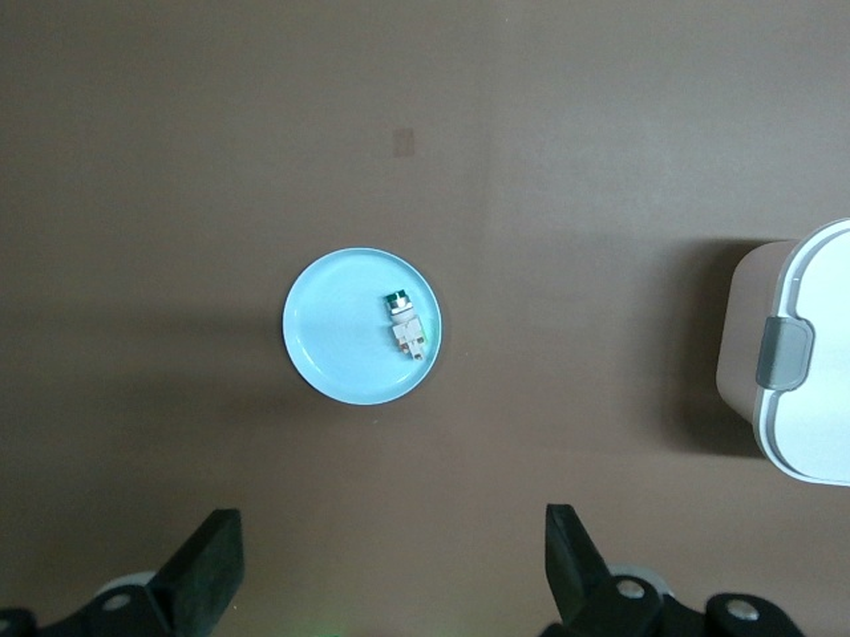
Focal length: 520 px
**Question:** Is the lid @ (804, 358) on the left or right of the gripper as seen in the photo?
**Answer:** right

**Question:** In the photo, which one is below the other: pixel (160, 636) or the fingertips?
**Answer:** pixel (160, 636)

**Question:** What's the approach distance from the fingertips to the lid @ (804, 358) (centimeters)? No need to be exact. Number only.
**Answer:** 28

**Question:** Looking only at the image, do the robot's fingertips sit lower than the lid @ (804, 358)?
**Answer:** yes

